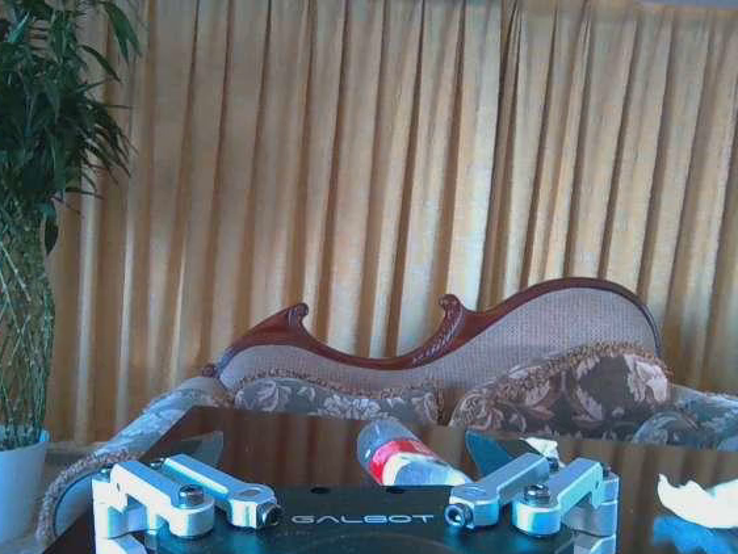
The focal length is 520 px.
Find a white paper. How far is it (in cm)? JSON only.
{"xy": [701, 499], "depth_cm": 50.8}
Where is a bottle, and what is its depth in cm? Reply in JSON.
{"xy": [403, 460], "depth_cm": 47.5}
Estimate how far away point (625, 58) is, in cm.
238.9
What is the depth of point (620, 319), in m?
1.875
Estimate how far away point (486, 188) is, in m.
2.369
